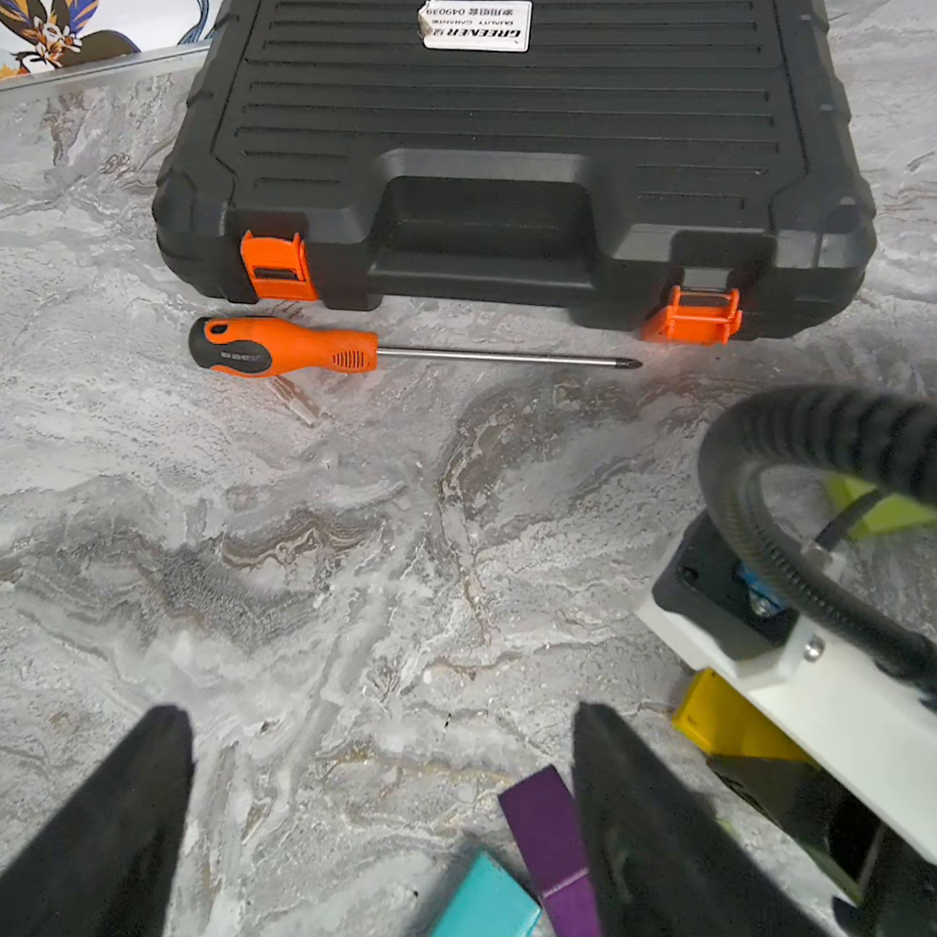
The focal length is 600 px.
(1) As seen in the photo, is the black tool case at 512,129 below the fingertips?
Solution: no
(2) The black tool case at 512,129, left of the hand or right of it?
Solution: right
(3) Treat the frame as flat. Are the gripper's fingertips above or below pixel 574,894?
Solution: above
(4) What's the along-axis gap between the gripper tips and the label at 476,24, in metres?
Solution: 0.351 m
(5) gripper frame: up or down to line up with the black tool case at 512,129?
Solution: up
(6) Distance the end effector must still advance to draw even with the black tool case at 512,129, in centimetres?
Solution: 28.5 cm
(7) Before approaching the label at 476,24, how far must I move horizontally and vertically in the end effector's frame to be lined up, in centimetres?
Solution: 5.6 cm to the right, then 11.5 cm up
